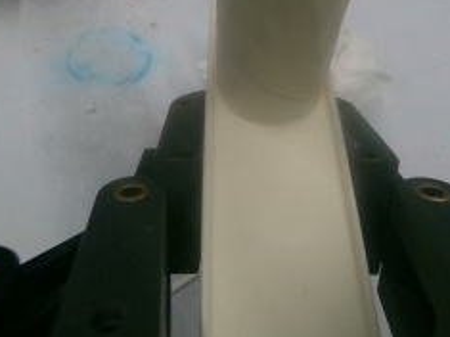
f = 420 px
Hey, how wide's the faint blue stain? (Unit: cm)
4.8 cm
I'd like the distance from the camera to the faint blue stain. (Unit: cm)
24.2 cm
